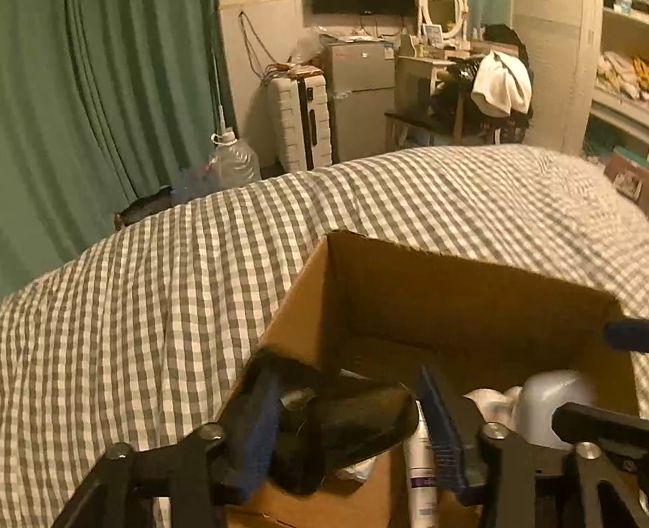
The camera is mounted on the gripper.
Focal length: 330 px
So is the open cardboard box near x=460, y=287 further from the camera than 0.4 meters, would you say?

no

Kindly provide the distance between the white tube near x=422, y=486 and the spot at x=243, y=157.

Best guess: 1.57 meters.

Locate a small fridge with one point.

x=357, y=95

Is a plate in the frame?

no

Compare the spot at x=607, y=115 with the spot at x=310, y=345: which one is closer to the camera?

the spot at x=310, y=345

